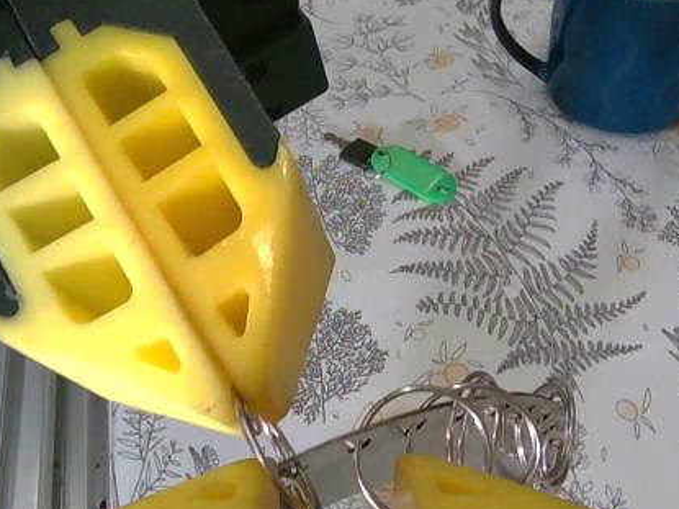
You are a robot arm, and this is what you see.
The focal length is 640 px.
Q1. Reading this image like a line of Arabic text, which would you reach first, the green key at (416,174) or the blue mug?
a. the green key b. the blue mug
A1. b.

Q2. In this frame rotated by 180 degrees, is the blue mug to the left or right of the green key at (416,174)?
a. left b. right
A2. a.

